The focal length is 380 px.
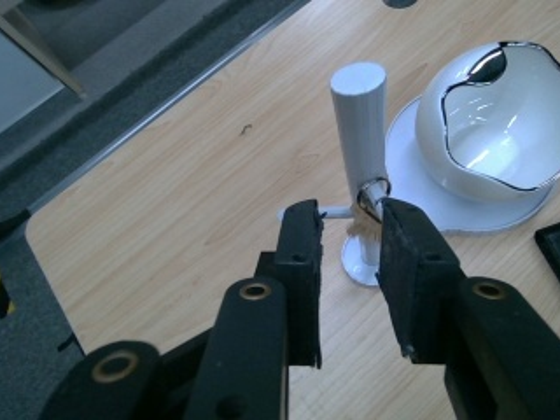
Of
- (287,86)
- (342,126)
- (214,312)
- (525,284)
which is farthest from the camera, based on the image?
(287,86)

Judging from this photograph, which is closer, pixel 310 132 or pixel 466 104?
pixel 466 104

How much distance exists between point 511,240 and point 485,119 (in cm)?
12.0

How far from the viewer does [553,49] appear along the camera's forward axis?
39.7cm

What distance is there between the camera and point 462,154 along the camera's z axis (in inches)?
14.20

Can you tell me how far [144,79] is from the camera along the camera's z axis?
4.301 feet

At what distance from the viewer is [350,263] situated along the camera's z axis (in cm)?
35.0

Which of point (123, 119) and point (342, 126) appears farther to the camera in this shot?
point (123, 119)

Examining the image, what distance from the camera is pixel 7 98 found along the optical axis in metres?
1.252

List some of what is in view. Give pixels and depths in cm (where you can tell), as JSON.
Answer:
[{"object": "small silver ring", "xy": [371, 191]}, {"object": "post", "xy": [359, 123], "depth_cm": 14.0}]

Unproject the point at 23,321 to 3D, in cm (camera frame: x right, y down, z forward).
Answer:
(-71.2, 31.0, 111.1)

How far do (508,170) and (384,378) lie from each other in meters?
0.224

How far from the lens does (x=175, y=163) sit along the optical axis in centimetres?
45.3

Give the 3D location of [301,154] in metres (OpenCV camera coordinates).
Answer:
(0.025, -0.061, 0.419)

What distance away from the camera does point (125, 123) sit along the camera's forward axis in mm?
1259

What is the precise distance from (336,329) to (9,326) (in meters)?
1.134

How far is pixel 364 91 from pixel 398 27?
1.298 feet

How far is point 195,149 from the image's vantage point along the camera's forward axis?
453 millimetres
